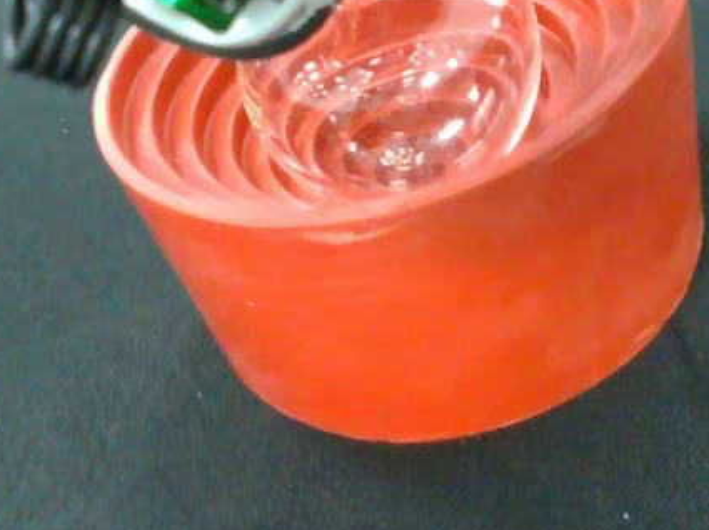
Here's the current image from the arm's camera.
Tell me whether the surface at 558,87 is closer to the camera than the surface at 27,204. Answer yes or no.
yes
Please report the distance between the lens and the surface at 34,209. (in millimeters)
247
Check if the surface at 10,360 is closer to camera than the surface at 629,505. Answer yes or no.
no
Depth estimate for the surface at 561,312, please. (in millimeters)
148
